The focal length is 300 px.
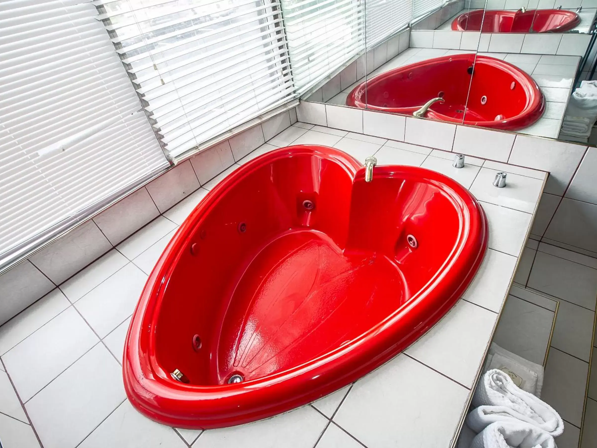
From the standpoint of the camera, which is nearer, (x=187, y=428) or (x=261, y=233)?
(x=187, y=428)

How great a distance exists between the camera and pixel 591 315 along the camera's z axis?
124 centimetres

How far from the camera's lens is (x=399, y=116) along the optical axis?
155cm

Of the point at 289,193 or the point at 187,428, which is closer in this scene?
the point at 187,428

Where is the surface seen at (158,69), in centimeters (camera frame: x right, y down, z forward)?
(-58, -65, 127)

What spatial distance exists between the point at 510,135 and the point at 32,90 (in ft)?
5.89

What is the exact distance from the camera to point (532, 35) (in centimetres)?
121

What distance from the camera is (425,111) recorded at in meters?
1.51

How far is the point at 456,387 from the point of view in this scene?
73 centimetres

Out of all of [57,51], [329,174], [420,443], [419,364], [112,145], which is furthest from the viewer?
[329,174]

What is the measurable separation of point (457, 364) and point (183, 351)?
0.92 metres

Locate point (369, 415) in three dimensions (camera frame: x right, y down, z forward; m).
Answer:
(0.18, 0.47, 0.72)

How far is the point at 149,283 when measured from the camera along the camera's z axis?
1.11 m

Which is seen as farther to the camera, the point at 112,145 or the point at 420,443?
the point at 112,145

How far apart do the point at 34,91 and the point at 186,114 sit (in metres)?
0.54

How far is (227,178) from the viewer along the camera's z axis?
1532 mm

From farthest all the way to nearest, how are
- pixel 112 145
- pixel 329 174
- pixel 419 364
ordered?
1. pixel 329 174
2. pixel 112 145
3. pixel 419 364

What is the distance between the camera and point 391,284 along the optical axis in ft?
4.66

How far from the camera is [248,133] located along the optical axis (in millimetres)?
1750

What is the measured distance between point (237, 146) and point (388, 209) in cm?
92

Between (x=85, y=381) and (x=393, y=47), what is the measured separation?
209 cm

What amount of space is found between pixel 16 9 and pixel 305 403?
140cm

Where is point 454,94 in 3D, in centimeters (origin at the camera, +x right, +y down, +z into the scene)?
(82, -68, 154)
